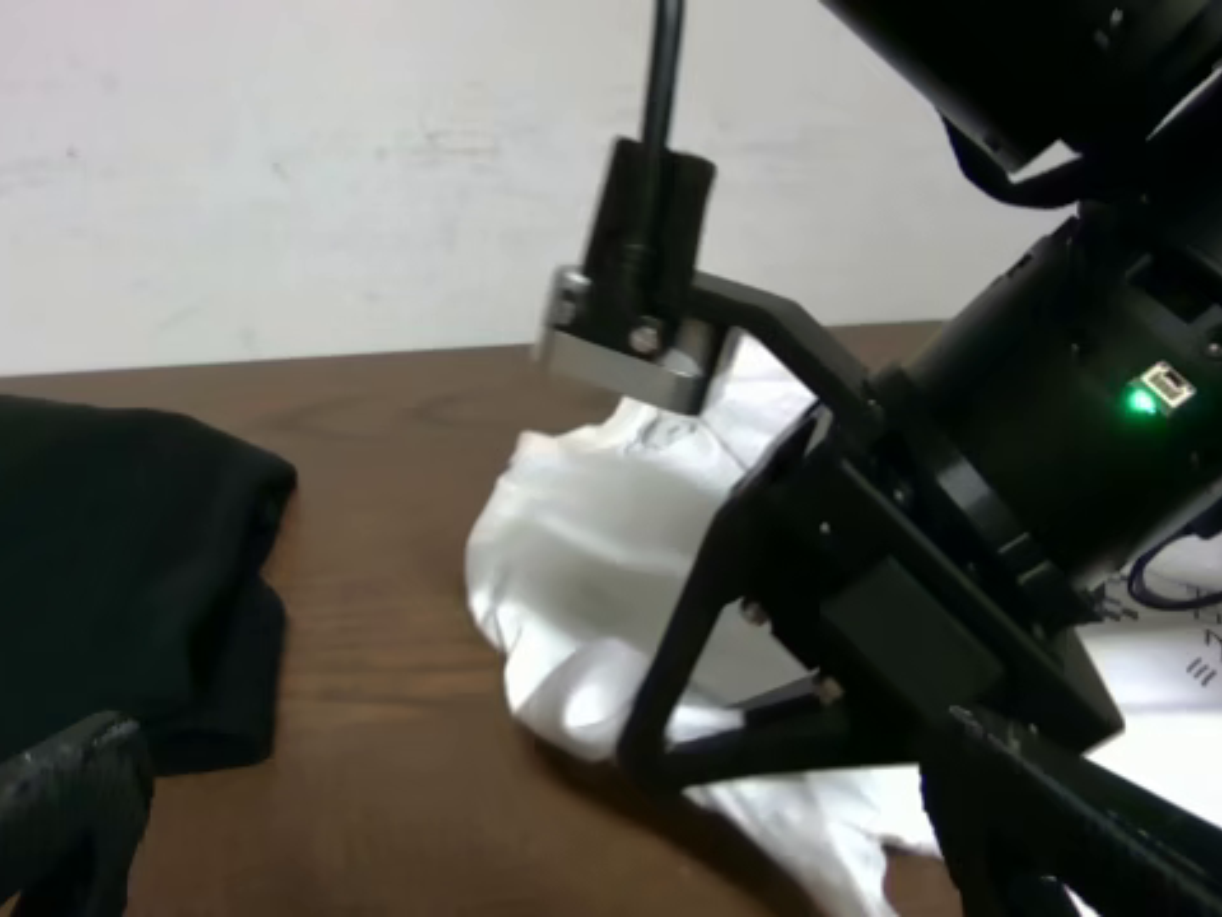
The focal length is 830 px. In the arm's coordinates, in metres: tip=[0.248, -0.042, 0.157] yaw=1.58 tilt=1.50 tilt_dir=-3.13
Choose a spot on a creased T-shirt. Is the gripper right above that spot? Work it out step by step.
Creased T-shirt: pixel (29, 594)
Going straight down, the gripper lands: below the picture
Error right in the picture ~ -0.198 m
Error up in the picture ~ 0.189 m
Picture right, in the arm's axes = (cos(yaw), sin(yaw)) = (cos(1.58), sin(1.58)) = (-0.009, 1.000)
Picture up, in the arm's axes = (-sin(yaw), cos(yaw)) = (-1.000, -0.009)
Move = error right * picture right + error up * picture up = -0.198 * (-0.009, 1.000) + 0.189 * (-1.000, -0.009) = (-0.187, -0.200) m
Goal = tip + move = (0.248, -0.042) + (-0.187, -0.200) = (0.061, -0.242) m
Length of the move = sqrt((-0.187)**2 + (-0.200)**2) = 0.274 m
Lined up (within 0.02 m)? 0.274 >= 0.02, so no
